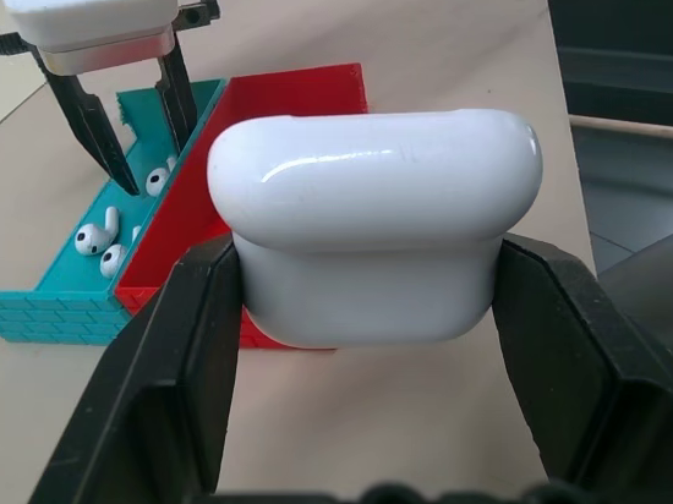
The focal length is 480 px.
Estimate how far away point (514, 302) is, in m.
0.09
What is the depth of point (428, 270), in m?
0.09
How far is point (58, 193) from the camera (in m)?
0.26
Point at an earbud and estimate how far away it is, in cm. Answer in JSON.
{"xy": [93, 239], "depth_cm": 21.3}
